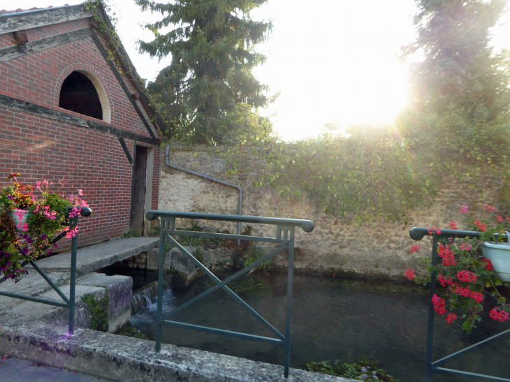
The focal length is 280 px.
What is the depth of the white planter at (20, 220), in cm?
202.7
